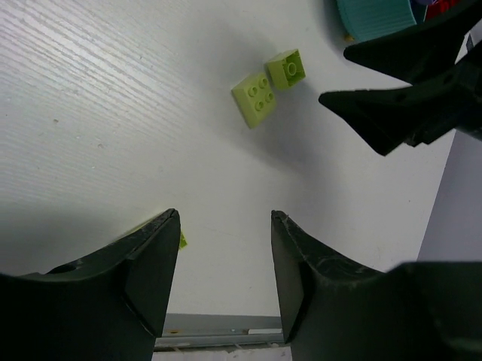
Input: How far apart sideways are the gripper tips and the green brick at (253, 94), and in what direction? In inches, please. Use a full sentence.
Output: I need to move sideways to line up with the green brick at (253, 94), and the move is 0.9 in to the right.
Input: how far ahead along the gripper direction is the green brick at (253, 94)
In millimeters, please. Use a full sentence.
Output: The gripper's remaining advance to be level with the green brick at (253, 94) is 170 mm.
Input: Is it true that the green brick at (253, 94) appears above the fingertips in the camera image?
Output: Yes.
